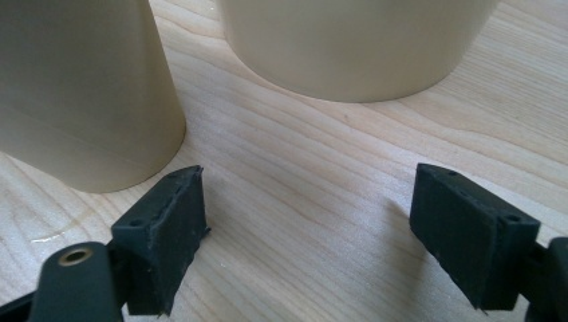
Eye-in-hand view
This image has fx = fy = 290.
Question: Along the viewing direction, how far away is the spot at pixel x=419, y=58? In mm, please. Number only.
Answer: 114

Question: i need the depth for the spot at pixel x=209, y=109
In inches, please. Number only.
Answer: 5.1

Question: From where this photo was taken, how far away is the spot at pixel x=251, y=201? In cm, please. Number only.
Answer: 10.8

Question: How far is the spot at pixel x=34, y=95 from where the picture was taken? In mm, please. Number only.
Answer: 63

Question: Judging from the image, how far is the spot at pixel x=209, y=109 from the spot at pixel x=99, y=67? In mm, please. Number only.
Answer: 61

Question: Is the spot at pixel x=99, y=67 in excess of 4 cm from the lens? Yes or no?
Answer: yes

